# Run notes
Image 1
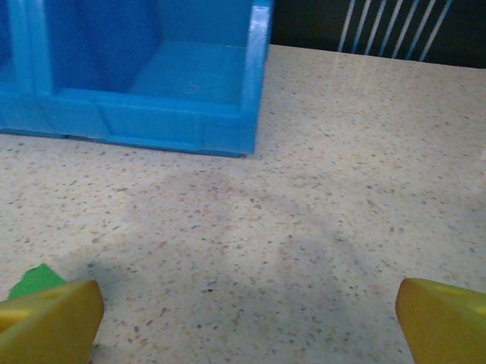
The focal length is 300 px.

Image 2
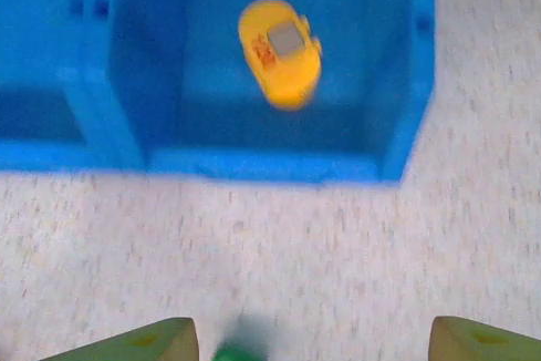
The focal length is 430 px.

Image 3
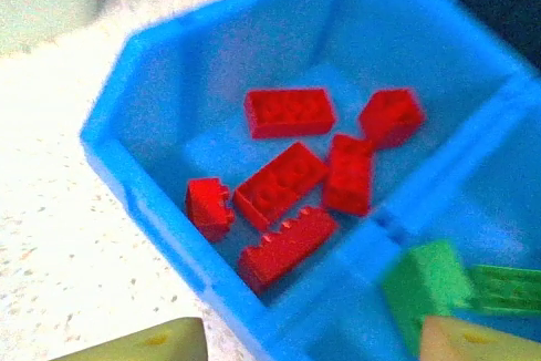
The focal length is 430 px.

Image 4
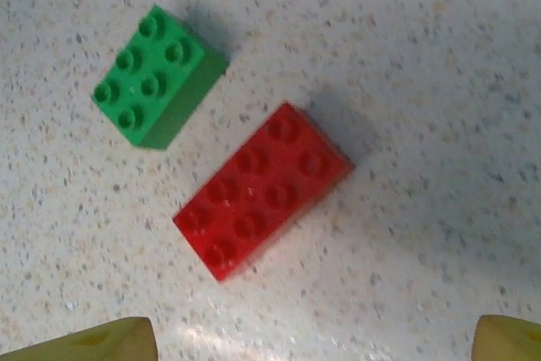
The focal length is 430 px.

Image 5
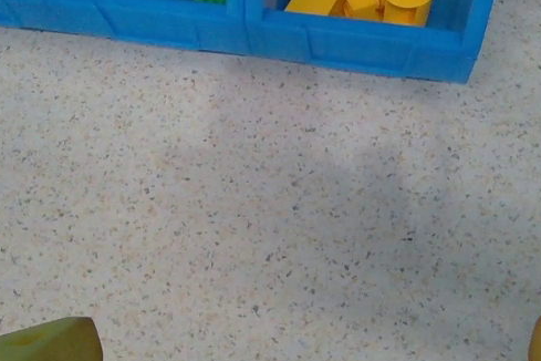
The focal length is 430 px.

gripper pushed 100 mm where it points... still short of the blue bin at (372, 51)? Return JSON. {"result": true}
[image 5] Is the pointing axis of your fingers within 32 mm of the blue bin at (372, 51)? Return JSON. {"result": false}
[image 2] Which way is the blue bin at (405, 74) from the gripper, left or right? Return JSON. {"result": "right"}
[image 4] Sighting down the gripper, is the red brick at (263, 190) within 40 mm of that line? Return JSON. {"result": true}
